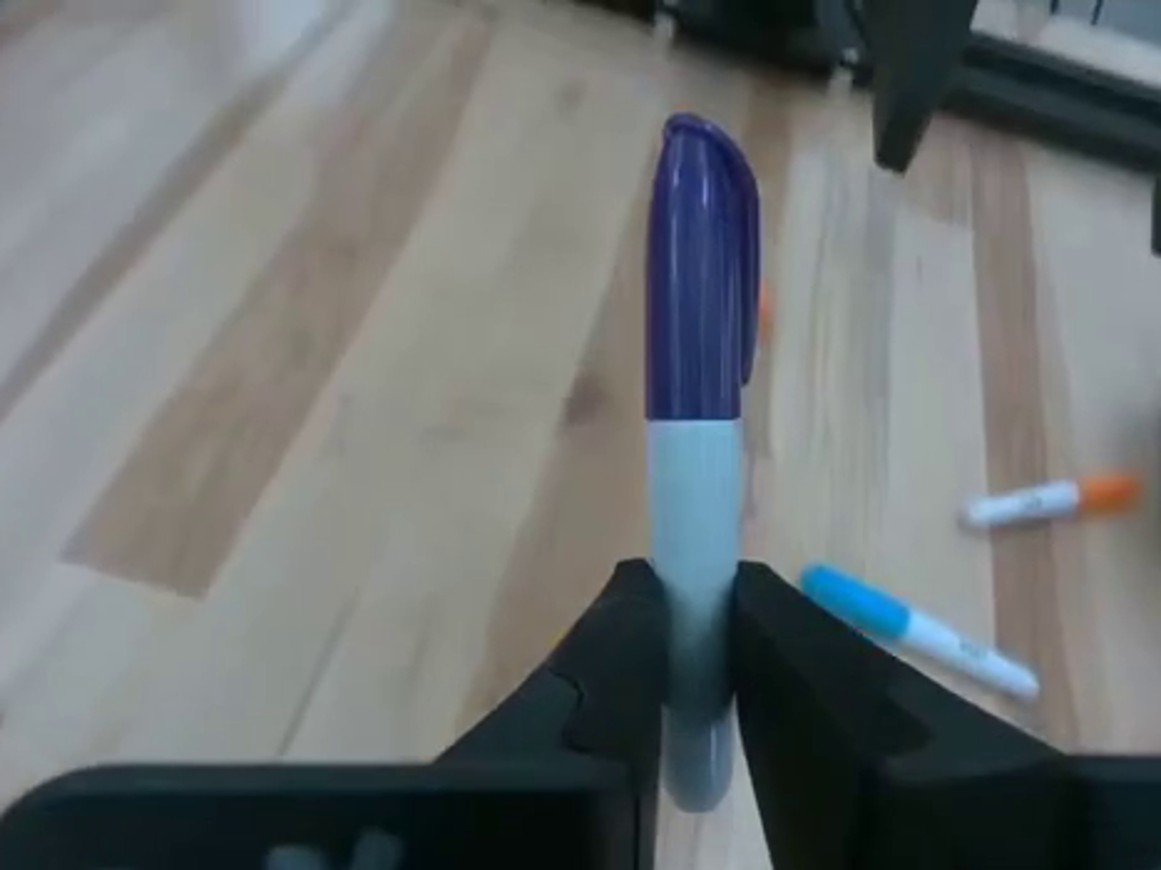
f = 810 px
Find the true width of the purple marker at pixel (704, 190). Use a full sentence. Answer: The real width of the purple marker at pixel (704, 190) is roughly 1.1 centimetres.
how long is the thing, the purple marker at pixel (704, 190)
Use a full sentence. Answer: Based on the photo, the length of the purple marker at pixel (704, 190) is estimated at 8.5 centimetres.
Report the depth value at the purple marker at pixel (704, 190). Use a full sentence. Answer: From where the picture was taken, the purple marker at pixel (704, 190) is about 9.4 centimetres away.
